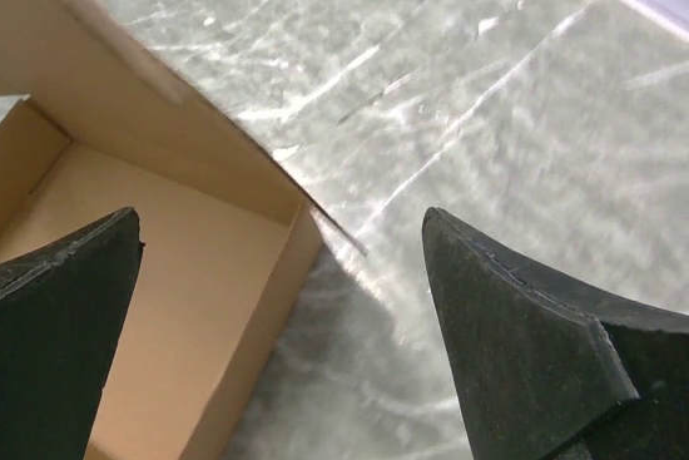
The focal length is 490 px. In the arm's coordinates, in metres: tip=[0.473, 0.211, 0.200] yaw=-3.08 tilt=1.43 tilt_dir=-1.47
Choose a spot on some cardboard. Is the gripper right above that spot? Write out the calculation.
Cardboard: pixel (222, 313)
Going straight down, the gripper lands at: (360, 340)
Offset right in the picture ≈ -0.091 m
Offset up in the picture ≈ 0.021 m
Picture right, in the arm's axes = (cos(yaw), sin(yaw)) = (cos(-3.08), sin(-3.08)) = (-0.998, -0.062)
Picture up, in the arm's axes = (-sin(yaw), cos(yaw)) = (0.062, -0.998)
Move = offset right * picture right + offset up * picture up = -0.091 * (-0.998, -0.062) + 0.021 * (0.062, -0.998) = (0.092, -0.015) m
Target = tip + move = (0.473, 0.211) + (0.092, -0.015) = (0.565, 0.196) m
Length of the move = sqrt(0.092^2 + (-0.015)^2) = 0.093 m
Lined up (within 0.02 m)? 0.093 >= 0.02, so no
